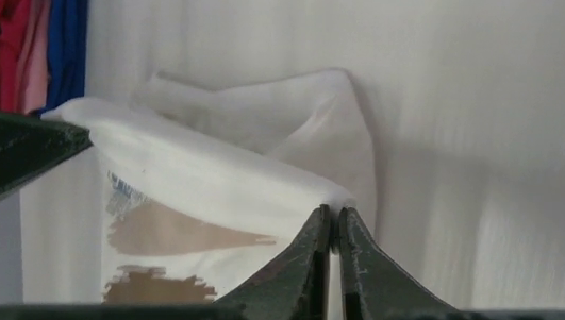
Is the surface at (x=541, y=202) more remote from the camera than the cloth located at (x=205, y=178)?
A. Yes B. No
B
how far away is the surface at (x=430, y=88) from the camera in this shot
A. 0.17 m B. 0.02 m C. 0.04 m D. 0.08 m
A
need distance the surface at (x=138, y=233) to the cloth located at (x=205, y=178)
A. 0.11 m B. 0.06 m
A
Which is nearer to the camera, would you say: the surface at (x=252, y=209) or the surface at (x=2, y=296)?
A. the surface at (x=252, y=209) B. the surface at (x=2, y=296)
A
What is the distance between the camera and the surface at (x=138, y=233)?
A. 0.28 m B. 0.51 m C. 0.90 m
A
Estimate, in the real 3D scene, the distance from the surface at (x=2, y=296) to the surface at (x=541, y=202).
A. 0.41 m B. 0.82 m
B
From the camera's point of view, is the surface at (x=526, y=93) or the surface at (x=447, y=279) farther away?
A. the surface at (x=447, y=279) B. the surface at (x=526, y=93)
A
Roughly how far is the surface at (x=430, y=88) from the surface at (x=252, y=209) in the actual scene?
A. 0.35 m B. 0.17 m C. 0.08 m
C
